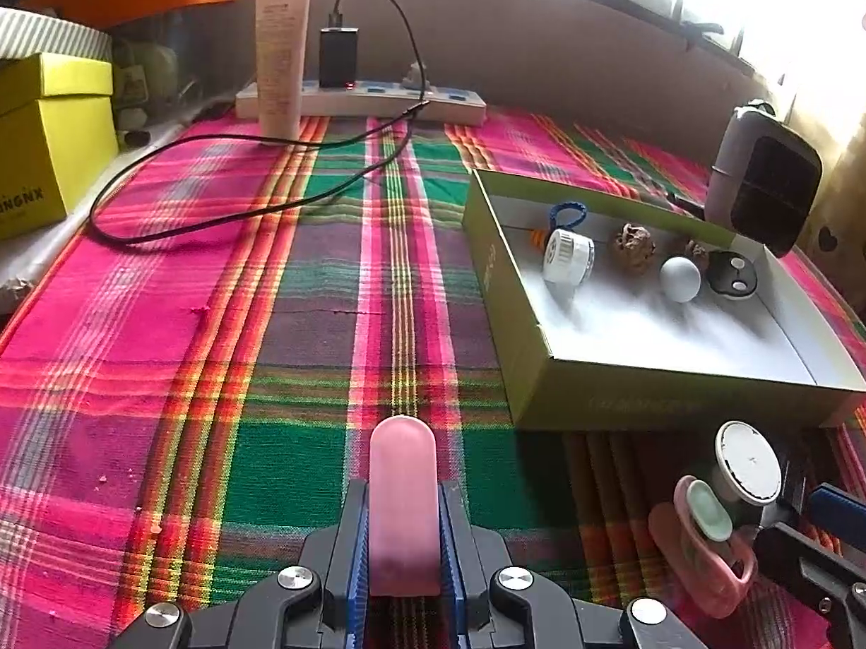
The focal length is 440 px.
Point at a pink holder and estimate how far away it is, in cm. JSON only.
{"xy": [404, 549], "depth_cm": 10.0}
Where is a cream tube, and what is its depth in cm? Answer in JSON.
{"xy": [279, 112], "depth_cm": 28.4}
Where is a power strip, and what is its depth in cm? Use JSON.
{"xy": [369, 99], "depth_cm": 36.0}
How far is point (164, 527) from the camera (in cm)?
11.4
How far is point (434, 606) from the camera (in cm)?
10.9
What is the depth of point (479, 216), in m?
0.20
